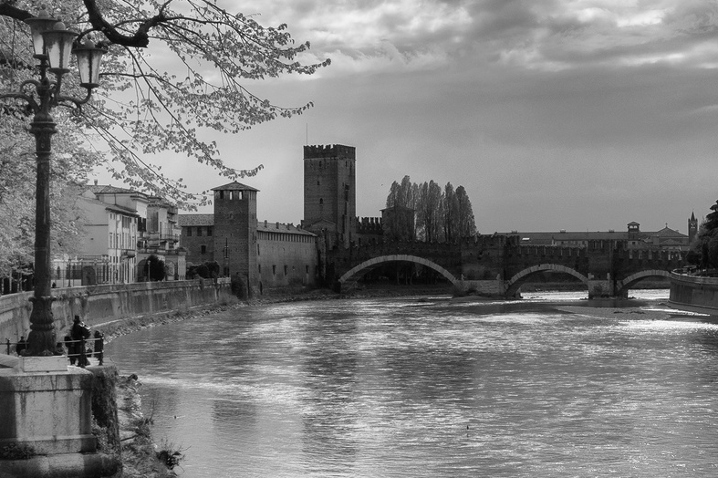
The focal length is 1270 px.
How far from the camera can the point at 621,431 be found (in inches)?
1035

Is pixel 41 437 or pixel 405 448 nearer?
pixel 41 437

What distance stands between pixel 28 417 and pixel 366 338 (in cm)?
5151

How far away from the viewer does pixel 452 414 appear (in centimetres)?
2980

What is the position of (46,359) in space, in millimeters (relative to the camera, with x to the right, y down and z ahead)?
(-2286, 887, 9538)

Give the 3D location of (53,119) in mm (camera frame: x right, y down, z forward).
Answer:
(-3248, -1274, 13833)

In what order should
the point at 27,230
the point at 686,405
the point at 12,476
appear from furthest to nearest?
the point at 27,230, the point at 686,405, the point at 12,476

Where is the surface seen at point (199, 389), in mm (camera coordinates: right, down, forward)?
(-4428, 4218, 35950)

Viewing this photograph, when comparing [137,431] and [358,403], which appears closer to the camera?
[137,431]

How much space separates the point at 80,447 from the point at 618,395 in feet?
84.6

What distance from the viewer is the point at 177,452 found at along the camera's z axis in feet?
73.0

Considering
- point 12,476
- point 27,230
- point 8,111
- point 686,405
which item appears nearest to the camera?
point 12,476

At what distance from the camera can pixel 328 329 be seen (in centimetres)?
6893

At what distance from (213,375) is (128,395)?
12542mm

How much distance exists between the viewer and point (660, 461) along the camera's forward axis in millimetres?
22400

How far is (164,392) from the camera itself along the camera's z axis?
1378 inches

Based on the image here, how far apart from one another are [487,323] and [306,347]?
20.2 metres

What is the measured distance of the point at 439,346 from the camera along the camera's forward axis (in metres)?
53.6

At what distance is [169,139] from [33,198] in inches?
519

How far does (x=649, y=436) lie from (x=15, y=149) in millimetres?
14455

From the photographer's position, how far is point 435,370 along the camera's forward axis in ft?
137

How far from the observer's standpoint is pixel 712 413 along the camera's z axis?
29.1m
